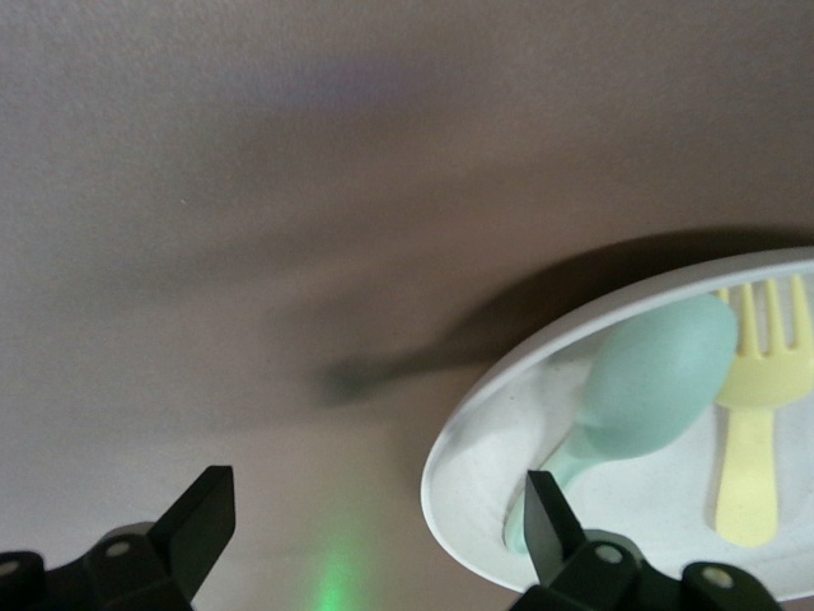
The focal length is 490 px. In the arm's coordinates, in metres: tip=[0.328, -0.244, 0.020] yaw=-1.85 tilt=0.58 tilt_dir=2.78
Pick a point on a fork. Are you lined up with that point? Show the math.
Fork: at (767, 381)
Where the gripper would land: (387, 420)
Error right in the picture ~ 0.115 m
Error up in the picture ~ 0.044 m
Picture right, in the arm's axes = (cos(yaw), sin(yaw)) = (cos(-1.85), sin(-1.85)) = (-0.276, -0.961)
Picture up, in the arm's axes = (-sin(yaw), cos(yaw)) = (0.961, -0.276)
Move = error right * picture right + error up * picture up = 0.115 * (-0.276, -0.961) + 0.044 * (0.961, -0.276) = (0.011, -0.123) m
New position = tip + move = (0.328, -0.244) + (0.011, -0.123) = (0.339, -0.367) m
Length of the move = sqrt(0.011**2 + (-0.123)**2) = 0.123 m
Lined up (within 0.02 m)? 0.123 >= 0.02, so no
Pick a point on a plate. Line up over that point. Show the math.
Plate: at (654, 499)
Where the gripper would land: (387, 420)
Error right in the picture ~ 0.113 m
Error up in the picture ~ -0.045 m
Picture right, in the arm's axes = (cos(yaw), sin(yaw)) = (cos(-1.85), sin(-1.85)) = (-0.276, -0.961)
Picture up, in the arm's axes = (-sin(yaw), cos(yaw)) = (0.961, -0.276)
Move = error right * picture right + error up * picture up = 0.113 * (-0.276, -0.961) + (-0.045) * (0.961, -0.276) = (-0.074, -0.096) m
New position = tip + move = (0.328, -0.244) + (-0.074, -0.096) = (0.254, -0.340) m
Length of the move = sqrt((-0.074)**2 + (-0.096)**2) = 0.121 m
Lined up already (within 0.02 m)? 0.121 >= 0.02, so no
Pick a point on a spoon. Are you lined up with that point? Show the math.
Spoon: at (659, 369)
Where the gripper would land: (387, 420)
Error right in the picture ~ 0.081 m
Error up in the picture ~ 0.051 m
Picture right, in the arm's axes = (cos(yaw), sin(yaw)) = (cos(-1.85), sin(-1.85)) = (-0.276, -0.961)
Picture up, in the arm's axes = (-sin(yaw), cos(yaw)) = (0.961, -0.276)
Move = error right * picture right + error up * picture up = 0.081 * (-0.276, -0.961) + 0.051 * (0.961, -0.276) = (0.027, -0.092) m
New position = tip + move = (0.328, -0.244) + (0.027, -0.092) = (0.355, -0.336) m
Length of the move = sqrt(0.027**2 + (-0.092)**2) = 0.096 m
Lined up (within 0.02 m)? 0.096 >= 0.02, so no
